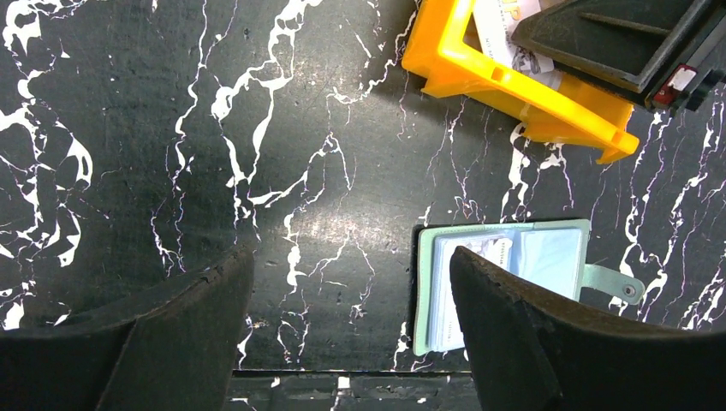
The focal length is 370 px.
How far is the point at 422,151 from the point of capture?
0.267 metres

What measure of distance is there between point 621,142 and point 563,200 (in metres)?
0.104

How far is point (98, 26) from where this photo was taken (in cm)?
20.4

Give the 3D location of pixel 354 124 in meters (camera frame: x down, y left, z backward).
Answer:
(-0.057, 0.001, -0.251)

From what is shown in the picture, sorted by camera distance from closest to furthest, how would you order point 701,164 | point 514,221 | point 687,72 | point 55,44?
1. point 687,72
2. point 55,44
3. point 514,221
4. point 701,164

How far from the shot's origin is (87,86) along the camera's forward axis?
20.8 cm

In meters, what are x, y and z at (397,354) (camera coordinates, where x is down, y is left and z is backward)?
(0.118, -0.034, -0.300)

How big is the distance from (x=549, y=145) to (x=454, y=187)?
0.088m

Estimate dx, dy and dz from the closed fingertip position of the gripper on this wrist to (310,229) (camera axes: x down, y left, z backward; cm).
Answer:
(-0.3, 3.0, -10.9)

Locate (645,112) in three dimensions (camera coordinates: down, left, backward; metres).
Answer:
(-0.081, -0.244, -0.308)

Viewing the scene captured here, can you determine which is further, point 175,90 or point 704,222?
point 704,222

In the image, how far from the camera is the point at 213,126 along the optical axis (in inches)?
9.02

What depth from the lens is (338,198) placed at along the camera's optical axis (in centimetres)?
25.9

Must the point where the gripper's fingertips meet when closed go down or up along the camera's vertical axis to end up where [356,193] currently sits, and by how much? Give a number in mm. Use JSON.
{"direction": "up", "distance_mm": 28}

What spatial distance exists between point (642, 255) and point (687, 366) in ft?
1.229

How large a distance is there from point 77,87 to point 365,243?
0.201 meters

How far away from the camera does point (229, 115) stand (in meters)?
0.230

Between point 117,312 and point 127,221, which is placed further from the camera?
point 127,221

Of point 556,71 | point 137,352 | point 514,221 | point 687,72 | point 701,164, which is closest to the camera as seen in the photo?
point 137,352

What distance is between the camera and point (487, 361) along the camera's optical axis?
106mm

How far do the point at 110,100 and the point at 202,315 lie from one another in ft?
0.582

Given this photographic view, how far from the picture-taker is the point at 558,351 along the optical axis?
6.9cm

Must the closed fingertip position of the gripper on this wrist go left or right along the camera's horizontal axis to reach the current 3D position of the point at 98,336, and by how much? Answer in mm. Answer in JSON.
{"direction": "left", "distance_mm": 40}

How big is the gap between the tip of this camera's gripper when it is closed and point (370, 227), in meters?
0.121

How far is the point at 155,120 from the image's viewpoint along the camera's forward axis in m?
0.221

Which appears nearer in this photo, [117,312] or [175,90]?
[117,312]

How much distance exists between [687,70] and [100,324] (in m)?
0.244
